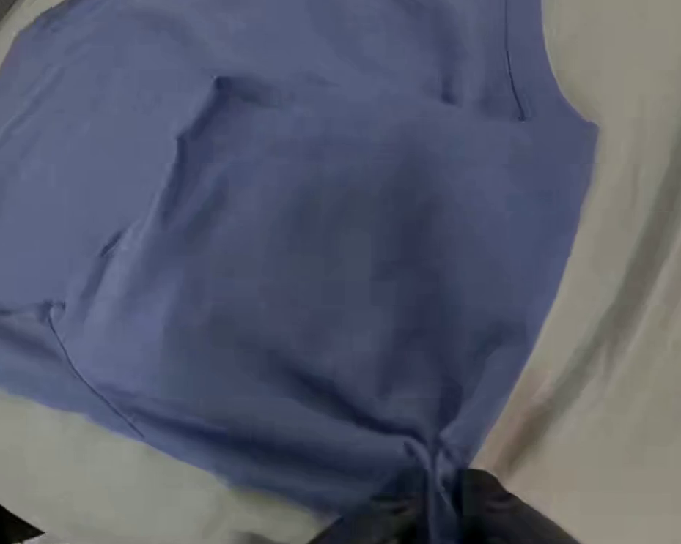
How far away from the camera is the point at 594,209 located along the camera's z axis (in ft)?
0.439

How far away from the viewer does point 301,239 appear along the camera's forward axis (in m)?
0.159

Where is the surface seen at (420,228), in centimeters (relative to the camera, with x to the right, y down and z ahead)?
(2.9, -1.6, 15.0)

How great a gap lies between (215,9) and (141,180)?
8.2 centimetres

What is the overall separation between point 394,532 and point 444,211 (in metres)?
0.110

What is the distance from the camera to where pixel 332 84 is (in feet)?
0.518

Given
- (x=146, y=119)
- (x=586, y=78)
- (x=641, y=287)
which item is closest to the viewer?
(x=641, y=287)

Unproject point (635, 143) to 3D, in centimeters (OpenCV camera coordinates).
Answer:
(11.2, -5.4, 13.0)

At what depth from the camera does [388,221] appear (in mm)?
153

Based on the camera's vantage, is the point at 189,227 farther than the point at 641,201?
Yes

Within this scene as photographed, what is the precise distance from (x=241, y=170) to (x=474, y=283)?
0.102m

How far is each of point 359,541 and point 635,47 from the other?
0.218m

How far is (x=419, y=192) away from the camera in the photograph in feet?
0.495

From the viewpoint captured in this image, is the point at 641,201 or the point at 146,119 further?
the point at 146,119

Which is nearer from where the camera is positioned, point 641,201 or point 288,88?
point 641,201

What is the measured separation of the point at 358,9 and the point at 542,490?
8.33 inches

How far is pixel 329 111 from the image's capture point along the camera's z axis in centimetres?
15.9

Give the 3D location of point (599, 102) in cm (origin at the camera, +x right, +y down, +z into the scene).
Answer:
(10.2, -7.3, 14.0)

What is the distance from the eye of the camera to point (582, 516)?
0.419 feet

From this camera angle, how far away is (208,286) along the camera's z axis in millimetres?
164

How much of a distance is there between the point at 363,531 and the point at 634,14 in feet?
0.799

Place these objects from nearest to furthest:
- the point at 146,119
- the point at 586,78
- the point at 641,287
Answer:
the point at 641,287
the point at 586,78
the point at 146,119

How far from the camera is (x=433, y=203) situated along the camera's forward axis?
0.150 metres
